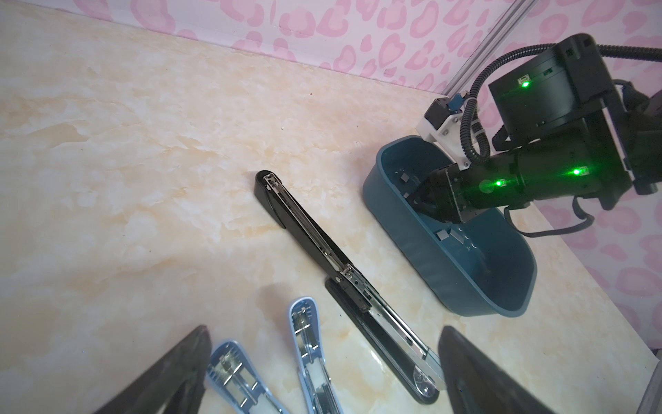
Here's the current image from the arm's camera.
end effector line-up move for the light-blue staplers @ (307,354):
1.1 cm left / 10.7 cm down
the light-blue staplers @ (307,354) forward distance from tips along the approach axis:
6.3 cm
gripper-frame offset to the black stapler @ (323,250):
0.3 cm right / 6.3 cm down / 14.1 cm forward
